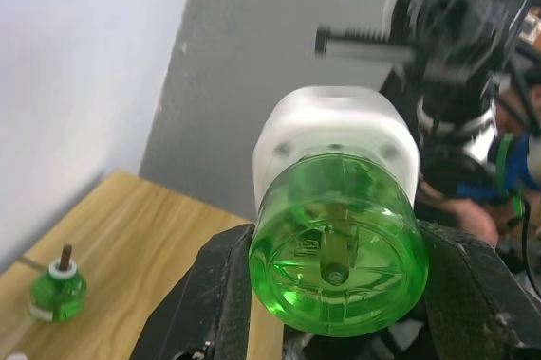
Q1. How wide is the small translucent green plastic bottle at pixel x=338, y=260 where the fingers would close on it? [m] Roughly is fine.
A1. About 0.04 meters across.

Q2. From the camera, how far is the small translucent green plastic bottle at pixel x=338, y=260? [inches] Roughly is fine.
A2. About 3 inches from the camera.

